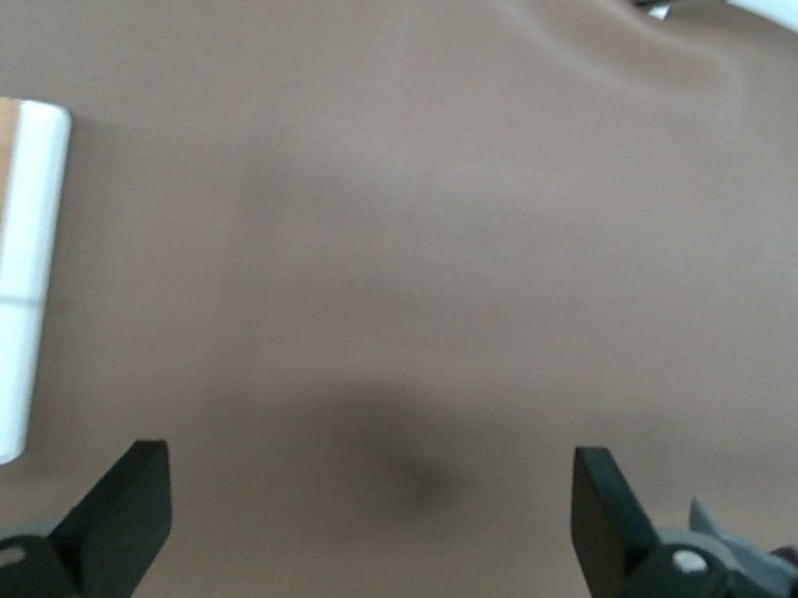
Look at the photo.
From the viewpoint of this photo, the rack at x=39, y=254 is 45 cm away.
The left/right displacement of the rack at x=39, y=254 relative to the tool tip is 24 cm left.
